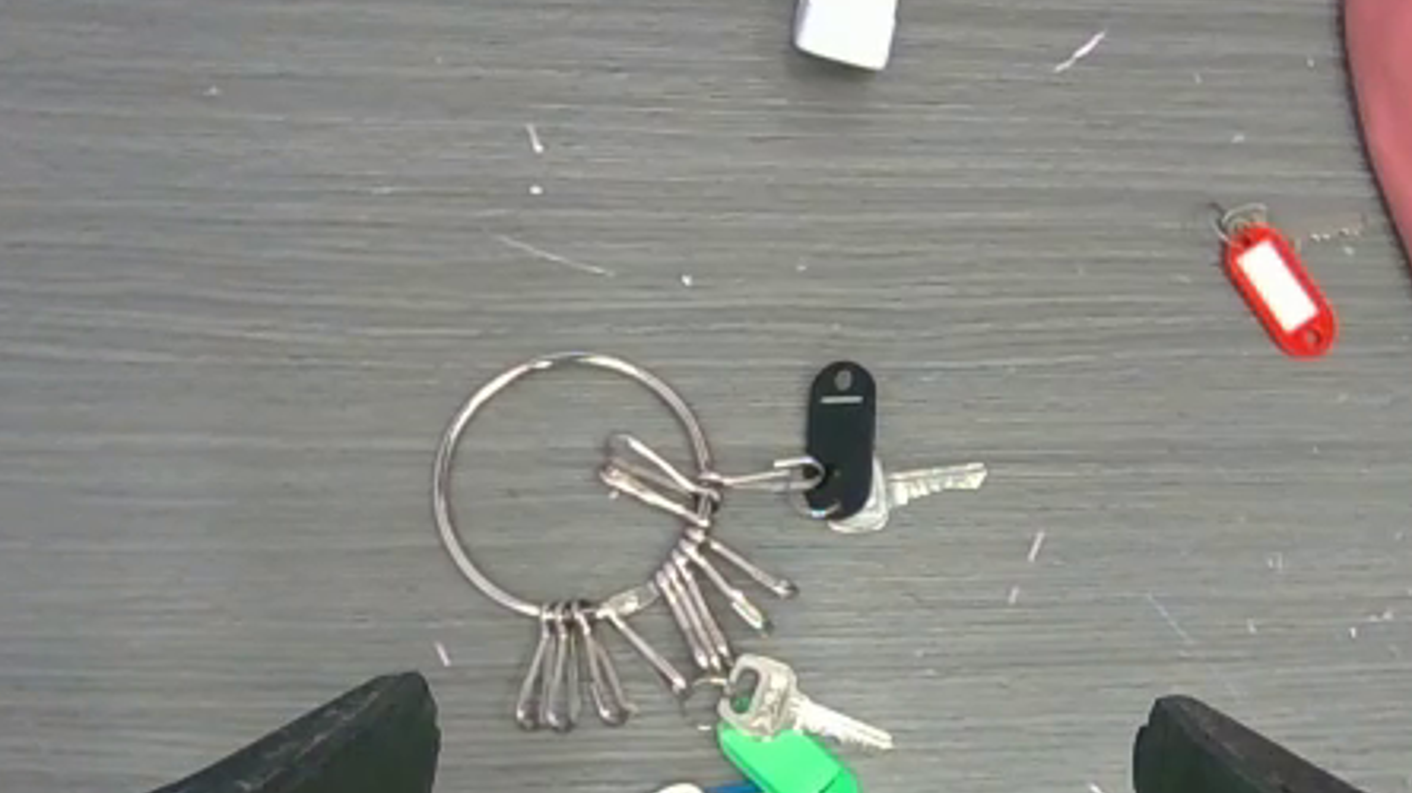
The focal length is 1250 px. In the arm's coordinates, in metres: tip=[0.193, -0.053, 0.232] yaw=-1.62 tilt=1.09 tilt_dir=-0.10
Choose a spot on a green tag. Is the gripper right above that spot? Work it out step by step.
Green tag: pixel (804, 778)
Where the gripper would land: (711, 783)
Offset right in the picture ~ 0.027 m
Offset up in the picture ~ 0.002 m
Picture right, in the arm's axes = (cos(yaw), sin(yaw)) = (cos(-1.62), sin(-1.62)) = (-0.049, -0.999)
Picture up, in the arm's axes = (-sin(yaw), cos(yaw)) = (0.999, -0.049)
Move = offset right * picture right + offset up * picture up = 0.027 * (-0.049, -0.999) + 0.002 * (0.999, -0.049) = (0.001, -0.027) m
Target = tip + move = (0.193, -0.053) + (0.001, -0.027) = (0.194, -0.080) m
Distance to move = sqrt(0.001**2 + (-0.027)**2) = 0.027 m
Lined up (within 0.02 m)? 0.027 >= 0.02, so no
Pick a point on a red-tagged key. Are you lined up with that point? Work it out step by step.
Red-tagged key: pixel (1261, 261)
Where the gripper would land: (711, 783)
Offset right in the picture ~ 0.177 m
Offset up in the picture ~ 0.173 m
Picture right, in the arm's axes = (cos(yaw), sin(yaw)) = (cos(-1.62), sin(-1.62)) = (-0.049, -0.999)
Picture up, in the arm's axes = (-sin(yaw), cos(yaw)) = (0.999, -0.049)
Move = offset right * picture right + offset up * picture up = 0.177 * (-0.049, -0.999) + 0.173 * (0.999, -0.049) = (0.164, -0.185) m
Target = tip + move = (0.193, -0.053) + (0.164, -0.185) = (0.357, -0.238) m
Distance to move = sqrt(0.164**2 + (-0.185)**2) = 0.247 m
Lined up (within 0.02 m)? 0.247 >= 0.02, so no
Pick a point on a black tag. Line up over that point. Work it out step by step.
Black tag: pixel (845, 391)
Where the gripper would land: (711, 783)
Offset right in the picture ~ 0.037 m
Offset up in the picture ~ 0.117 m
Picture right, in the arm's axes = (cos(yaw), sin(yaw)) = (cos(-1.62), sin(-1.62)) = (-0.049, -0.999)
Picture up, in the arm's axes = (-sin(yaw), cos(yaw)) = (0.999, -0.049)
Move = offset right * picture right + offset up * picture up = 0.037 * (-0.049, -0.999) + 0.117 * (0.999, -0.049) = (0.115, -0.043) m
Target = tip + move = (0.193, -0.053) + (0.115, -0.043) = (0.308, -0.096) m
Distance to move = sqrt(0.115**2 + (-0.043)**2) = 0.123 m
Lined up before the move (within 0.02 m)? 0.123 >= 0.02, so no
